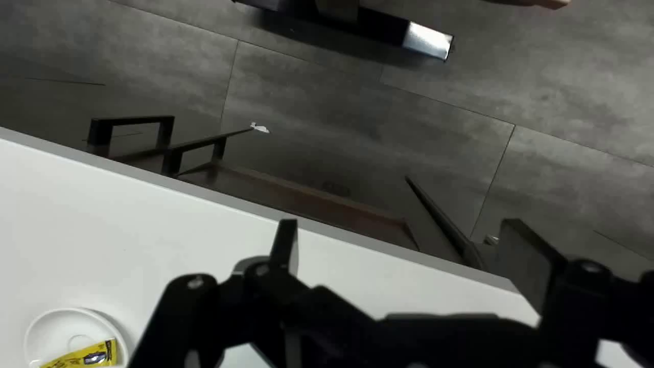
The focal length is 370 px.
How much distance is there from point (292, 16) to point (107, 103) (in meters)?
0.572

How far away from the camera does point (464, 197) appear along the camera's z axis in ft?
4.287

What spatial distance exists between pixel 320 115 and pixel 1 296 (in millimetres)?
980

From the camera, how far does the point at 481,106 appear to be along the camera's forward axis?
1.244 meters

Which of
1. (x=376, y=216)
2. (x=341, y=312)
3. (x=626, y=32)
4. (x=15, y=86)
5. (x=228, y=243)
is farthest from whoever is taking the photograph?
(x=626, y=32)

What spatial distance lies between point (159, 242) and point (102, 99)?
78.4 centimetres

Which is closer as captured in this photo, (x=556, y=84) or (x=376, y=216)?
(x=376, y=216)

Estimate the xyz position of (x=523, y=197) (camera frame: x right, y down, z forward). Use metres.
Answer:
(0.674, 0.041, 1.298)

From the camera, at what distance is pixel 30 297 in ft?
1.438

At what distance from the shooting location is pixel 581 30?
3.877 feet

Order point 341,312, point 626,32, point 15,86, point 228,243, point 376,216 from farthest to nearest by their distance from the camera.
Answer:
point 626,32, point 15,86, point 376,216, point 228,243, point 341,312

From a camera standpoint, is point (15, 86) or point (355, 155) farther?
point (355, 155)

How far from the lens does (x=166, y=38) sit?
4.102 feet

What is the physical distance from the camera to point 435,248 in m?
0.586

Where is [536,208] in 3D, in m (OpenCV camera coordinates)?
(0.721, 0.080, 1.304)

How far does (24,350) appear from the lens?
1.454 ft

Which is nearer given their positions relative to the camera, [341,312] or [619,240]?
[341,312]

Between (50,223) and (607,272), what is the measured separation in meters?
0.497

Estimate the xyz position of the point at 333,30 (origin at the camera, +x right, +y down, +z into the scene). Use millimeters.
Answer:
(14, -504, 1217)

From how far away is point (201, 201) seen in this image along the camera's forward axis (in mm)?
402

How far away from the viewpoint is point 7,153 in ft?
1.318

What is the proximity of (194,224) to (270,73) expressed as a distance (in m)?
0.948

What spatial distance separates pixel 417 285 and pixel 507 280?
0.370 feet
